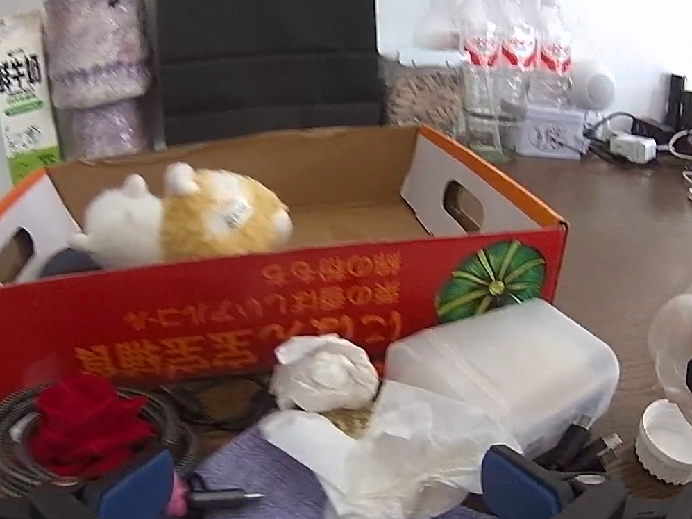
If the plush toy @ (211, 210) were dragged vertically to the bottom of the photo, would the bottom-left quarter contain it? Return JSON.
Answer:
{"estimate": "yes"}
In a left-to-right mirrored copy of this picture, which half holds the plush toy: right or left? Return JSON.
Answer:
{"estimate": "right"}
